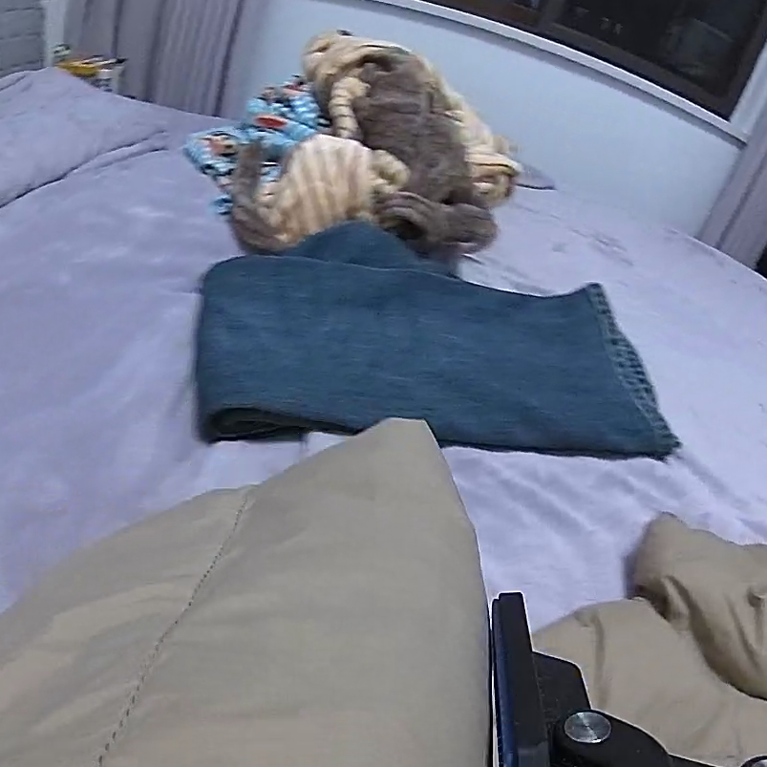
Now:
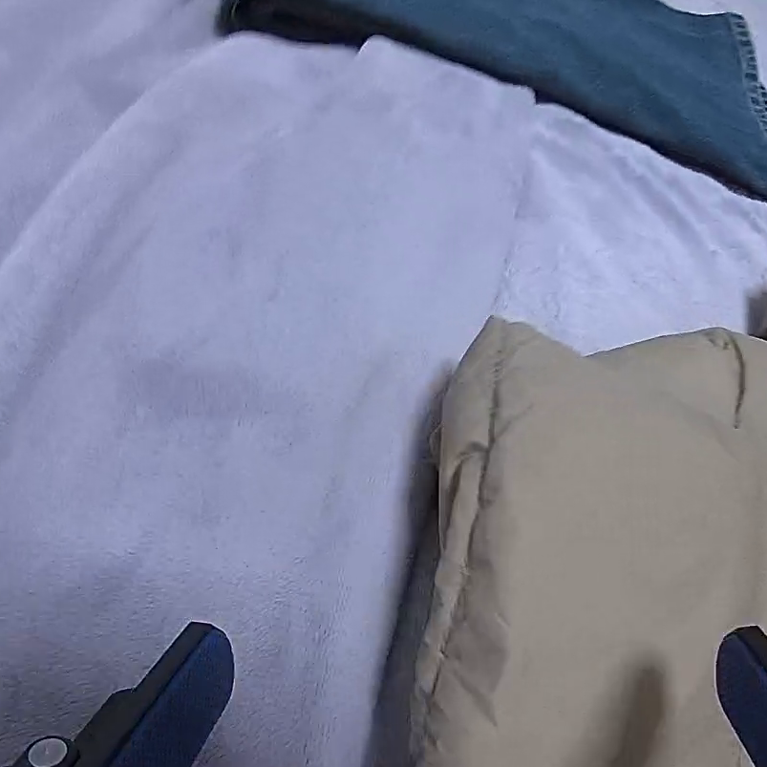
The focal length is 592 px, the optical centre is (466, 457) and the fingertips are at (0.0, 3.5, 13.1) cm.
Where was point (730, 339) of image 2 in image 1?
[593, 615]
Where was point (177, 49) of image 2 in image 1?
[179, 460]
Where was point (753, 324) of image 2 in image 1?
[627, 581]
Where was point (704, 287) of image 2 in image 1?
[583, 566]
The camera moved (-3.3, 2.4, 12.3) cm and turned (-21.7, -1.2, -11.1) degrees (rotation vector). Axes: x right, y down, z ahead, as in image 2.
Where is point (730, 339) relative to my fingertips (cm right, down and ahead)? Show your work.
In image 1: (593, 615)
Lens distortion: too large to triangulate
Depth ≈ 21.7 cm
Right of the camera ≈ 10.5 cm
Down from the camera ≈ -4.7 cm
From the fingertips = (right, down, depth) - fingertips = (10.5, -4.7, 21.7) - (0.0, 3.5, 13.1) = (10.5, -8.2, 8.6) cm
Between the fingers? no
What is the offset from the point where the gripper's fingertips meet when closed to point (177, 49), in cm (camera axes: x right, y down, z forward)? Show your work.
In image 1: (179, 460)
Lens distortion: too large to triangulate
Depth ≈ 17.0 cm
Right of the camera ≈ -11.4 cm
Down from the camera ≈ -16.0 cm
From the fingertips = (right, down, depth) - fingertips = (-11.4, -16.0, 17.0) - (0.0, 3.5, 13.1) = (-11.4, -19.5, 3.9) cm
Between the fingers? no
